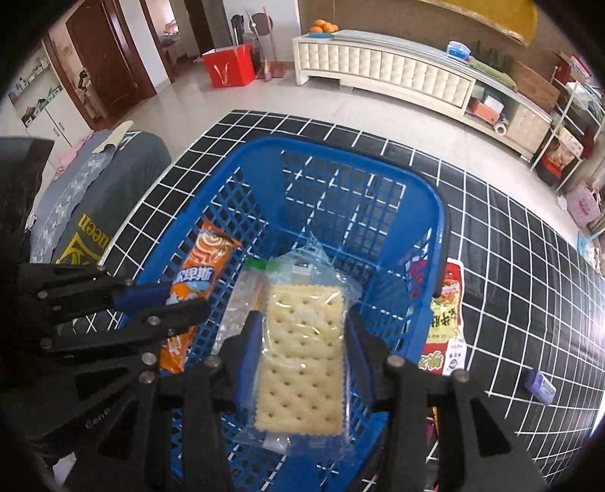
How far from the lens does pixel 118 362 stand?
6.7 centimetres

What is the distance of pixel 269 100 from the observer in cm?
127.3

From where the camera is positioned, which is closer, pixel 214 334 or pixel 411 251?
pixel 411 251

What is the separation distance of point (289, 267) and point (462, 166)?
1.165m

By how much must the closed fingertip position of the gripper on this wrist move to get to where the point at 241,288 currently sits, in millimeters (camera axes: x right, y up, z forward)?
(-62, 5, 91)

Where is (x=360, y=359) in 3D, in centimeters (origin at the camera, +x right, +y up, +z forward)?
(2.2, -4.0, 8.2)

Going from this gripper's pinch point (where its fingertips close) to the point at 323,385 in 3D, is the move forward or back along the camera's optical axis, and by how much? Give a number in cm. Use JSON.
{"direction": "back", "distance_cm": 3.3}

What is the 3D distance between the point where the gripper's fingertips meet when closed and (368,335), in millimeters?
45

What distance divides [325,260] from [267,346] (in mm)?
137

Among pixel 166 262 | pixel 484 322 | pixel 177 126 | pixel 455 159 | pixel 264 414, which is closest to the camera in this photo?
pixel 264 414

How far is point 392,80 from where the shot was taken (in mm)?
1040

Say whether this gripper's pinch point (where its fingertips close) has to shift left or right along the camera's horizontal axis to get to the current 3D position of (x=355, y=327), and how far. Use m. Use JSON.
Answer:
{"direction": "right", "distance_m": 0.022}

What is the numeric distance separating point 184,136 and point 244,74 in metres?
0.726

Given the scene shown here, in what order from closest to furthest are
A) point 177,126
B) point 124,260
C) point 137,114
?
point 124,260, point 177,126, point 137,114

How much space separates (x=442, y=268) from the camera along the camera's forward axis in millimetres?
123

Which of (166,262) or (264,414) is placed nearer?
(264,414)

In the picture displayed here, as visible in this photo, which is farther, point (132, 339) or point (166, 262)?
point (166, 262)

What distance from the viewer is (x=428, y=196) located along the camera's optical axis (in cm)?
14.8

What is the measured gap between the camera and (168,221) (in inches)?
12.68

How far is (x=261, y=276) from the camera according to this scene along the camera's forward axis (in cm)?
21.0

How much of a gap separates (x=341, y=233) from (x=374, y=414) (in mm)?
215

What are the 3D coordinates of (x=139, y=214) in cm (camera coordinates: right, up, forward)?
(-29.8, 7.7, 33.9)

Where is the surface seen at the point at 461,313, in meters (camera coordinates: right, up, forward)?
(0.190, -0.068, 0.226)

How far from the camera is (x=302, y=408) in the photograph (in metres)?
0.091

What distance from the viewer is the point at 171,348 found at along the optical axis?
128 millimetres

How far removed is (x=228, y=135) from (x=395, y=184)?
0.373m

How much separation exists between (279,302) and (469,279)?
257mm
